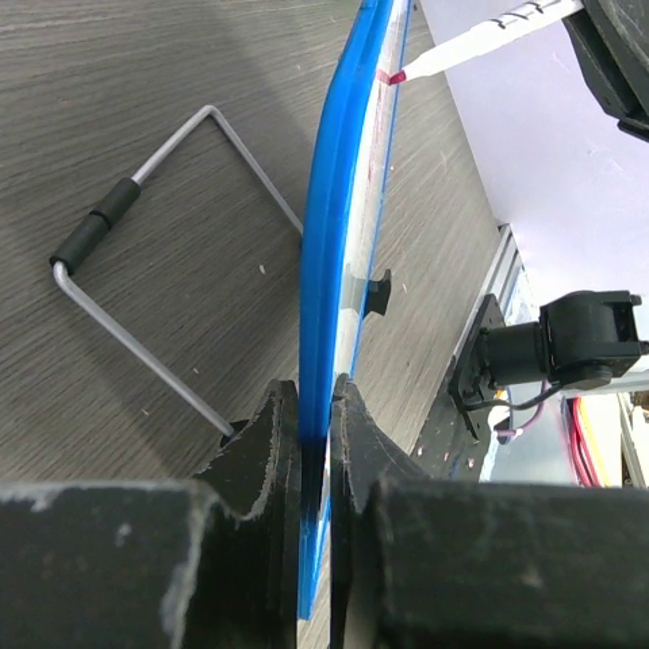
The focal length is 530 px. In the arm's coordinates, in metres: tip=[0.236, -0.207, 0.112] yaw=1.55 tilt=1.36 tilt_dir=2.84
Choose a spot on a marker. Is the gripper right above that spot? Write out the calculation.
Marker: at (479, 37)
Spot straight below the gripper: (110, 429)
Error right in the picture ≈ 0.033 m
Error up in the picture ≈ 0.128 m
Picture right, in the arm's axes = (cos(yaw), sin(yaw)) = (cos(1.55), sin(1.55)) = (0.021, 1.000)
Picture up, in the arm's axes = (-sin(yaw), cos(yaw)) = (-1.000, 0.021)
Move = error right × picture right + error up × picture up = 0.033 × (0.021, 1.000) + 0.128 × (-1.000, 0.021) = (-0.127, 0.036) m
Goal = tip + move = (0.236, -0.207) + (-0.127, 0.036) = (0.109, -0.171) m
Distance to move = √((-0.127)² + 0.036²) = 0.132 m
Lined up (within 0.02 m)? 0.132 ≥ 0.02, so no
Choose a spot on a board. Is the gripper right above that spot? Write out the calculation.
Board: at (356, 125)
Spot straight below the gripper: (110, 429)
Error right in the picture ≈ -0.050 m (as if seen from straight overhead; perspective puts the point's pixel right of the landing spot)
Error up in the picture ≈ 0.031 m
Picture right, in the arm's axes = (cos(yaw), sin(yaw)) = (cos(1.55), sin(1.55)) = (0.021, 1.000)
Picture up, in the arm's axes = (-sin(yaw), cos(yaw)) = (-1.000, 0.021)
Move = error right × picture right + error up × picture up = -0.050 × (0.021, 1.000) + 0.031 × (-1.000, 0.021) = (-0.032, -0.049) m
Goal = tip + move = (0.236, -0.207) + (-0.032, -0.049) = (0.204, -0.256) m
Distance to move = √((-0.032)² + (-0.049)²) = 0.059 m
Lined up (within 0.02 m)? 0.059 ≥ 0.02, so no
